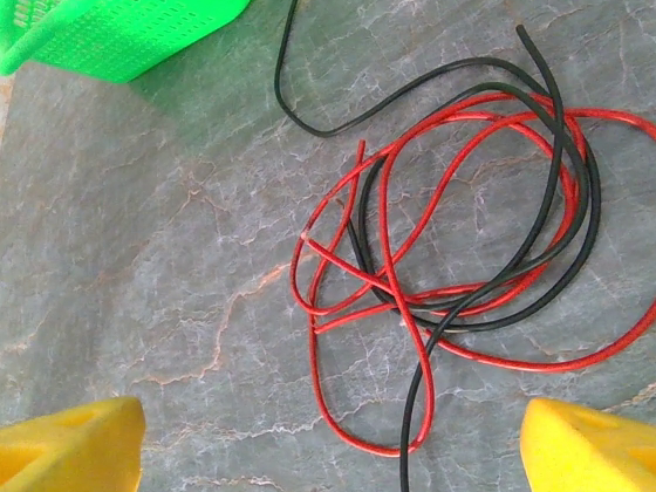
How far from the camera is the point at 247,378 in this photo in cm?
26.1

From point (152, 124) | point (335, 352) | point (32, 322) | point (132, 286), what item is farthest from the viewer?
point (32, 322)

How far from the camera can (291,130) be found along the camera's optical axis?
27.8cm

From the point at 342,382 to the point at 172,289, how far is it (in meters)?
0.16

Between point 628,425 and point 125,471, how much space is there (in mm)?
90

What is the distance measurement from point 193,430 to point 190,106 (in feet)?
0.77

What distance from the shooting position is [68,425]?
3.03 inches

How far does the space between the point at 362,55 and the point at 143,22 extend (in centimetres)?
16.5

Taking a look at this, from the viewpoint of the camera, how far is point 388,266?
0.616 feet

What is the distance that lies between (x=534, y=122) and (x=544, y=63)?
0.02 metres

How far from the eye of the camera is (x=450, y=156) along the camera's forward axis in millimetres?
210

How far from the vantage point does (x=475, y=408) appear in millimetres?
182

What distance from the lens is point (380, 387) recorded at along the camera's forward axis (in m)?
0.21

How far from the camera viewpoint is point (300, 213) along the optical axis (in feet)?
0.85

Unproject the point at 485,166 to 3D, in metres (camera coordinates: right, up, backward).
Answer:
(0.069, 0.035, -0.199)

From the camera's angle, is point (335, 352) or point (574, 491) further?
point (335, 352)

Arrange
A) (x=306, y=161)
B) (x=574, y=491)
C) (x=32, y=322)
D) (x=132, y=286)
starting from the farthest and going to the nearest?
(x=32, y=322)
(x=132, y=286)
(x=306, y=161)
(x=574, y=491)

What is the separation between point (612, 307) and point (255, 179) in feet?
0.67

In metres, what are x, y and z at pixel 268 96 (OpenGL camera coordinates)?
(-0.038, 0.097, -0.297)

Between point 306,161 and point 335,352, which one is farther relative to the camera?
point 306,161

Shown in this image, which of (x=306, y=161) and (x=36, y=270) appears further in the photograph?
(x=36, y=270)

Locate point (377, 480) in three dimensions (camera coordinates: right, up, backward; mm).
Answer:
(22, -104, -201)

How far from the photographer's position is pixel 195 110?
347 mm
